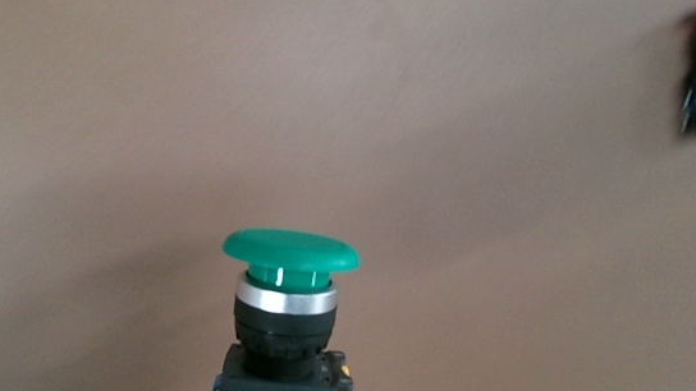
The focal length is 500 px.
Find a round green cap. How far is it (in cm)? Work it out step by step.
Location: (289, 253)
Endpoints: (222, 248), (355, 270)
Apparent size = √((355 − 222)² + (270 − 248)²) = 135 px
True size ≈ 3.7 cm
Distance = focal length × true size ÷ apparent size = 500 × 3.7 ÷ 135 = 13.7 cm
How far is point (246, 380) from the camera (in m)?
0.134
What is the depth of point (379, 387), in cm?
33.0
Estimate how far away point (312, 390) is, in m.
0.134
